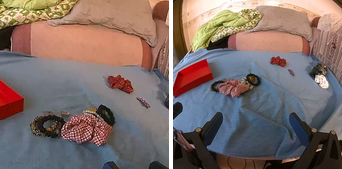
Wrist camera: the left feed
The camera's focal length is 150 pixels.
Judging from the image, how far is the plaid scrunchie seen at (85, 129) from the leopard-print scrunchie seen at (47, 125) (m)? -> 0.085
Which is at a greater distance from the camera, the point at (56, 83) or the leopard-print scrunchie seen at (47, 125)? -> point at (56, 83)
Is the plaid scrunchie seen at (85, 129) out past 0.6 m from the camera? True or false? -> false
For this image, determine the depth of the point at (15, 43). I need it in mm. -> 712
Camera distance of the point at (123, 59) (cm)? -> 85.6
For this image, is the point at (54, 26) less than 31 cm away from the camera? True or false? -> false
